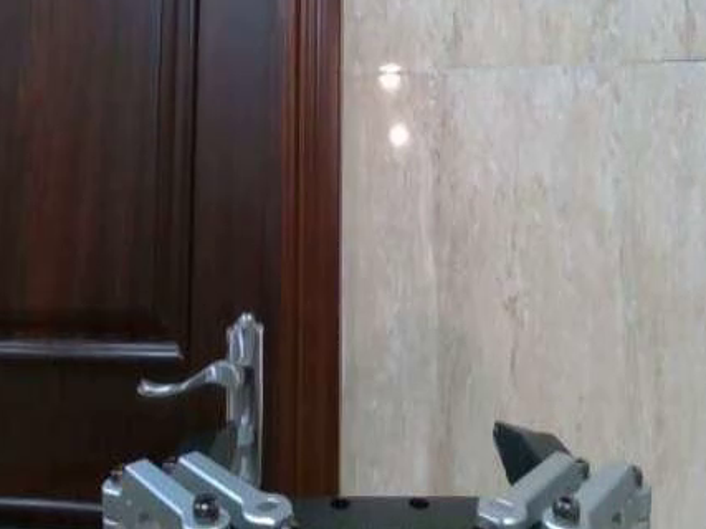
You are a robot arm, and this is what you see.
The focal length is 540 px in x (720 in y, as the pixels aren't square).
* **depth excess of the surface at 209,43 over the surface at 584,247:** 14.6 centimeters
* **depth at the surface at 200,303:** 60.4 centimeters
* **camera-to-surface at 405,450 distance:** 48.4 centimeters
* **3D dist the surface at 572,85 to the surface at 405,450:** 28.7 centimeters
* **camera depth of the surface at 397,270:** 49.3 centimeters
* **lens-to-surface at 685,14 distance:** 47.5 centimeters
